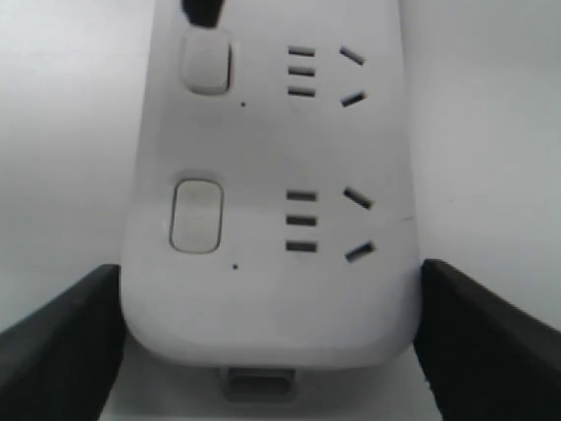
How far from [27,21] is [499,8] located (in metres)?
0.168

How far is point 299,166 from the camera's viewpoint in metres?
0.121

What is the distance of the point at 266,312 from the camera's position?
109mm

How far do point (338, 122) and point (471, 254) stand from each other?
2.52 inches

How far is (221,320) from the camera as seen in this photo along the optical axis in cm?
10.7

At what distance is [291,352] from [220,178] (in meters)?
0.043

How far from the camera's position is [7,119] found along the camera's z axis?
14.1 centimetres

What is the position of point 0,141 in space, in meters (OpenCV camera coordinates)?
(-0.081, -0.020, 0.138)

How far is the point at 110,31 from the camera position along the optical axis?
0.506ft

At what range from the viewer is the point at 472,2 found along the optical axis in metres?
0.184

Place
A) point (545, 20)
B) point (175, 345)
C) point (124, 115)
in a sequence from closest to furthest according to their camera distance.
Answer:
point (175, 345) → point (124, 115) → point (545, 20)

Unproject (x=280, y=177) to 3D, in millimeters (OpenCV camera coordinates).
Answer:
(0, -8, 119)

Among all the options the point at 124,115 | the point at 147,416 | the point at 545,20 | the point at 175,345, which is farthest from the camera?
the point at 545,20

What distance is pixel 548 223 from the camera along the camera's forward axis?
0.533 ft

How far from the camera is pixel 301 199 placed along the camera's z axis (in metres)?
0.119

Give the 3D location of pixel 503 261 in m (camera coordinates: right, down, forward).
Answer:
(0.070, 0.016, 0.156)

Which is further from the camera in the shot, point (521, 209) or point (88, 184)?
point (521, 209)

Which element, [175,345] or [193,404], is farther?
[193,404]

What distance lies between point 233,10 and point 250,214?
0.192 feet

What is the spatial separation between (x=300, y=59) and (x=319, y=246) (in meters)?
0.052

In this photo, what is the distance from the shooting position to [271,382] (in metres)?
0.129

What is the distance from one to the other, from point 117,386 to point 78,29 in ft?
0.357

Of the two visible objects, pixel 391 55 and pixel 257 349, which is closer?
pixel 257 349
